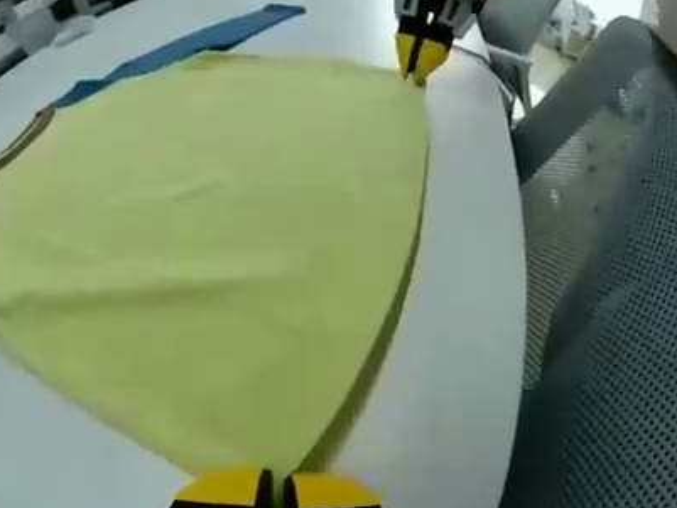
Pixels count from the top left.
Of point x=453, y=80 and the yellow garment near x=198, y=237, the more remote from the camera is point x=453, y=80.
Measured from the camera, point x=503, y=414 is 134 mm away.
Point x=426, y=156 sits 241 mm from the camera.
